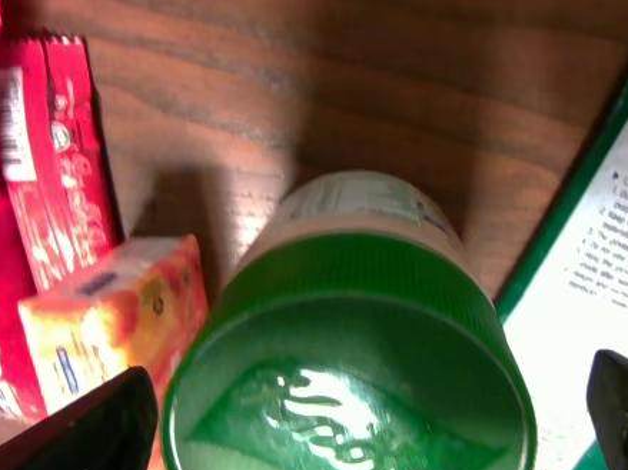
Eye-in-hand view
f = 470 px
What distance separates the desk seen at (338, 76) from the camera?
0.139 m

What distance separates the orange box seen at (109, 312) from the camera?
0.117 m

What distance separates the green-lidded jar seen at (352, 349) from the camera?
0.074 m

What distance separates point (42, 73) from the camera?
0.145 m

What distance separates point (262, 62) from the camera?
0.141 m

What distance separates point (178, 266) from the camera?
0.145 m

